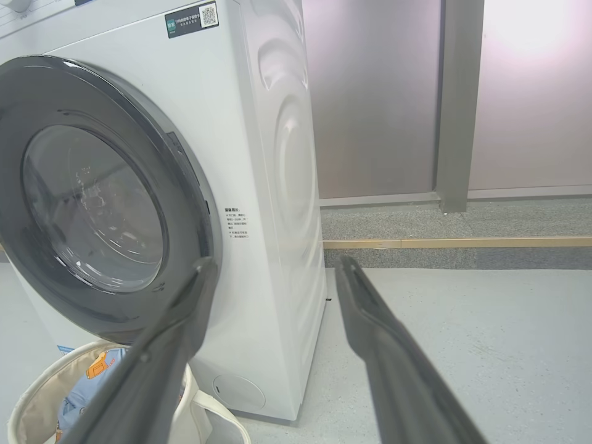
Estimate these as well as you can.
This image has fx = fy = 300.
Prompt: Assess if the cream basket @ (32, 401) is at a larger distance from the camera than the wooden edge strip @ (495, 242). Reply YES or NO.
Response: NO

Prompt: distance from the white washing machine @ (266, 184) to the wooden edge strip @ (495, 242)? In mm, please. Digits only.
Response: 886

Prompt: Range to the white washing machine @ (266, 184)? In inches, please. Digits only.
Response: 17.6

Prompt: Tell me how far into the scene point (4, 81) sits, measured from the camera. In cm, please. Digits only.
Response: 38.6

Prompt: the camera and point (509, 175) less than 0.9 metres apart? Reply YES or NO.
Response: NO

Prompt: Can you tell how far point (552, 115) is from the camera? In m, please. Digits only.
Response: 1.112

